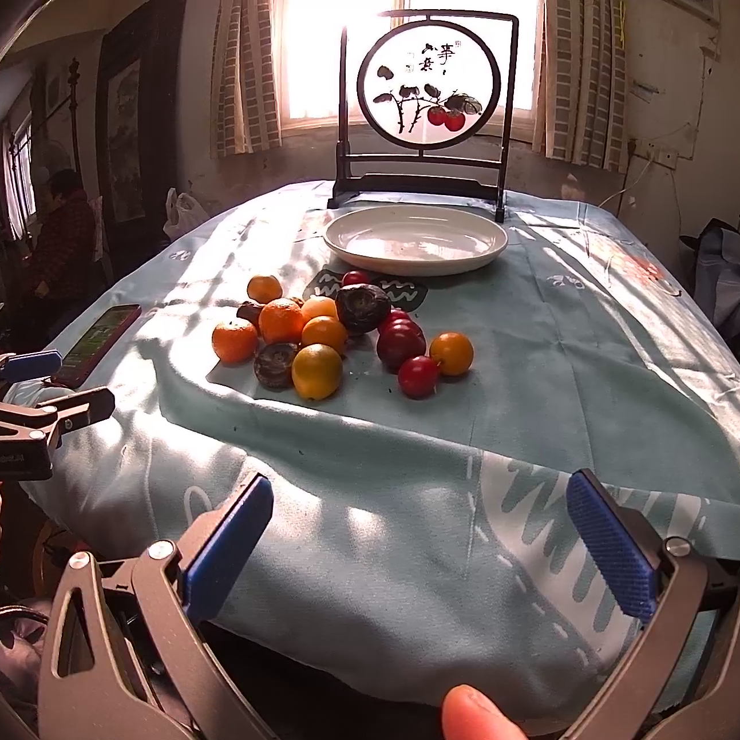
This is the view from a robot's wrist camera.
will need to grip the small red fruit located at (418, 375), how wide is it
Answer: About 3.0 cm
Between the white oval plate and the small red fruit located at (418, 375), which is nearer the lens?
Answer: The small red fruit
